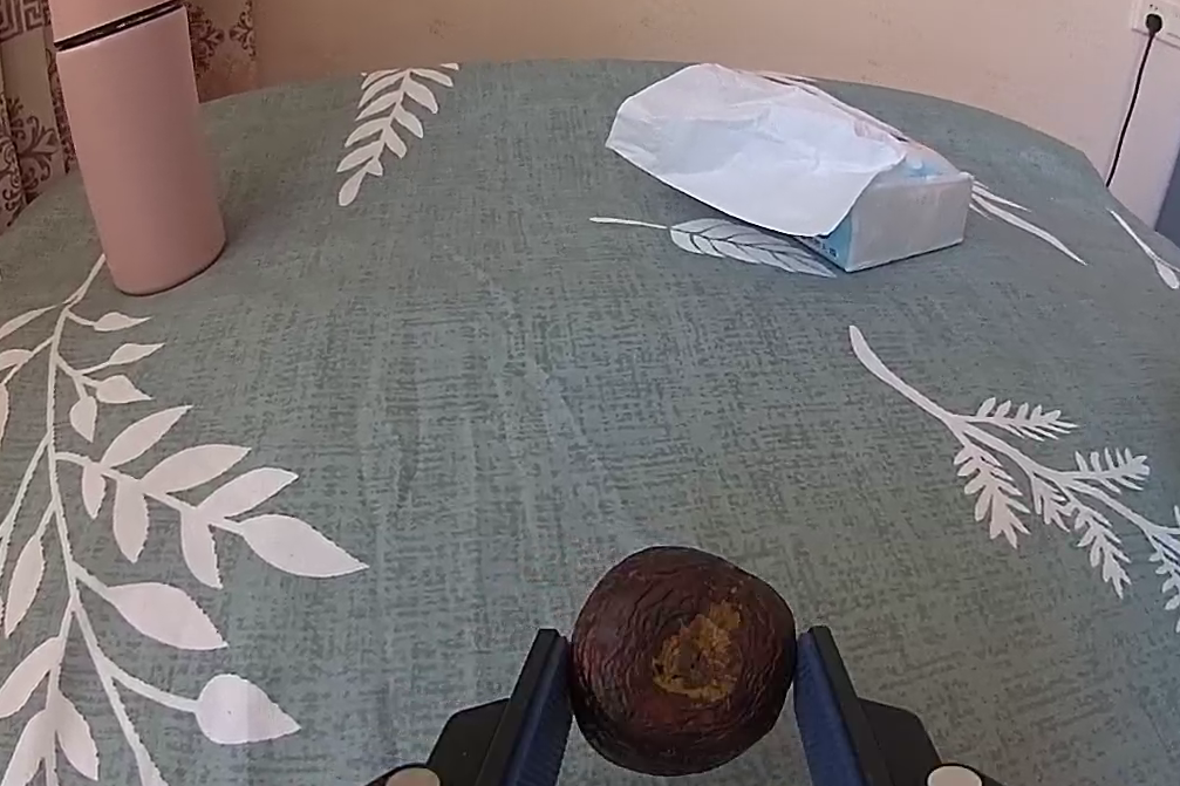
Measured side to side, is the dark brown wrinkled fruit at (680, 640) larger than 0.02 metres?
yes

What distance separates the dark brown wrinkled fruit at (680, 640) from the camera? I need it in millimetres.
about 114 millimetres

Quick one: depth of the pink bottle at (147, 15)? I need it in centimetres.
about 18.7 centimetres

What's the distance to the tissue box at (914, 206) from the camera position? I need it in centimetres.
about 30.2 centimetres

